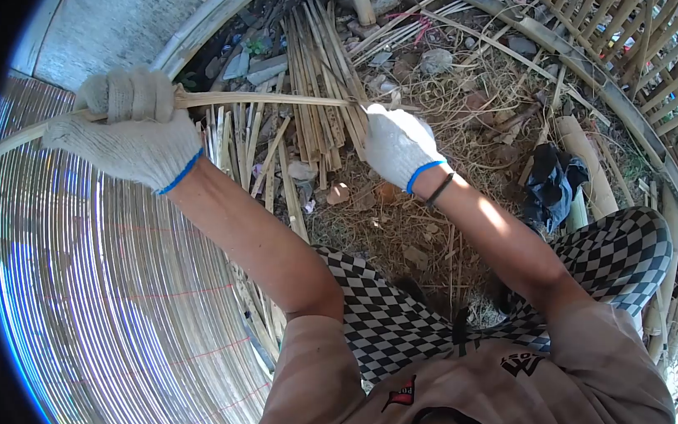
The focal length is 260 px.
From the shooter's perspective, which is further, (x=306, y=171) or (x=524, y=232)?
(x=306, y=171)

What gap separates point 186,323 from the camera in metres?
0.567

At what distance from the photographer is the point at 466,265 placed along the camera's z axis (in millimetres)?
617

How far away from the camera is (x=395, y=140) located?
303 mm

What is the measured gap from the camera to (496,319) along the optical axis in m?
0.568

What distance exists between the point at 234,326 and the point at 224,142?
62.4cm

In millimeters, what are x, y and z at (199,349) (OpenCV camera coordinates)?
(-403, 376, 559)

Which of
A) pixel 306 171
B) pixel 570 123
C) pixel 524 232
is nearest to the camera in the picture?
pixel 524 232

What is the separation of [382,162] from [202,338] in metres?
0.672

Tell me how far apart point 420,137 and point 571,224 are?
53.7cm

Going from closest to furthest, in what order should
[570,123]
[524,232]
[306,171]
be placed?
1. [524,232]
2. [570,123]
3. [306,171]

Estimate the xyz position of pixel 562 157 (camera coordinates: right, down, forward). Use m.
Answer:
(0.482, -0.120, 0.388)

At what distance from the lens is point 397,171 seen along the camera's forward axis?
303mm

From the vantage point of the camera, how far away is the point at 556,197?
0.427 meters

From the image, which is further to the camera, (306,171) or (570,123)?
(306,171)

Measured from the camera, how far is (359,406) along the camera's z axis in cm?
23.4

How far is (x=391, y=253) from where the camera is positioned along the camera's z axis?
0.702 metres

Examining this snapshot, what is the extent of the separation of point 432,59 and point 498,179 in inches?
16.57

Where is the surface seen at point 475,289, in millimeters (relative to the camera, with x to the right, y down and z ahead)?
(364, 216, 598)

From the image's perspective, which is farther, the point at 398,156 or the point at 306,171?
the point at 306,171

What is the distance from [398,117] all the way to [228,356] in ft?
2.505

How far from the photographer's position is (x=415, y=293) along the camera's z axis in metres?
0.666

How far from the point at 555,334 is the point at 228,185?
1.213 feet
